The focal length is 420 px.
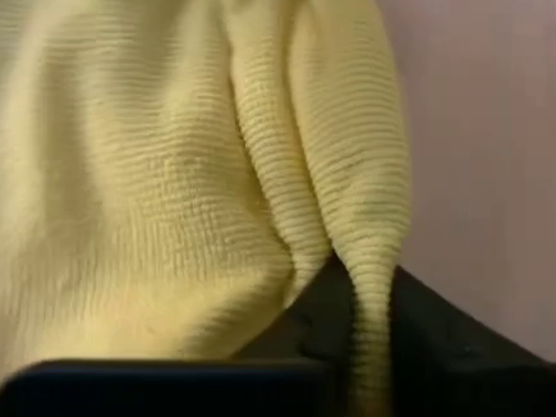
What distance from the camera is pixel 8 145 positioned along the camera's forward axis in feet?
0.377

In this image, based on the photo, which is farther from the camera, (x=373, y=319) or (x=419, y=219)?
(x=419, y=219)

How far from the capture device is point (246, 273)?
10.2 centimetres

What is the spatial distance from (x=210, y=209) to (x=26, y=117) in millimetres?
55

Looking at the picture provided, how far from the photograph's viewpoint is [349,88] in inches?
4.07

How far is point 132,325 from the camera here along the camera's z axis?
0.333 feet

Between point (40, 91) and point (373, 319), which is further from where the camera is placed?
point (40, 91)

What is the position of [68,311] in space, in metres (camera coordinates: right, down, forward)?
(-0.049, 0.025, 0.105)

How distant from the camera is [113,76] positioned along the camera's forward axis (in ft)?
0.382

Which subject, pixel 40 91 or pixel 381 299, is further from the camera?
pixel 40 91

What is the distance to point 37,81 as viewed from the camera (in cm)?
11.7

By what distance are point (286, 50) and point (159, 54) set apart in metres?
0.036

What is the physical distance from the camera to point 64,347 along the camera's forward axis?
10.3 centimetres

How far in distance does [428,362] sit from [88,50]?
11.4 centimetres

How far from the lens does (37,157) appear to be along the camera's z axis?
0.368 ft

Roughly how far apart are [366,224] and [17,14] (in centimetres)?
11.1

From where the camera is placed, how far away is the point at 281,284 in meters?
0.103

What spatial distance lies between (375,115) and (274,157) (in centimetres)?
2.7

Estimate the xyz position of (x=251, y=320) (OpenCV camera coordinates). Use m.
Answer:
(-0.006, 0.027, 0.100)

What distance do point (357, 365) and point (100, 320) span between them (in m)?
0.061

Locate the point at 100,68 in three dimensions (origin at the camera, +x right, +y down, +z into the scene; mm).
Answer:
(-47, -37, 117)
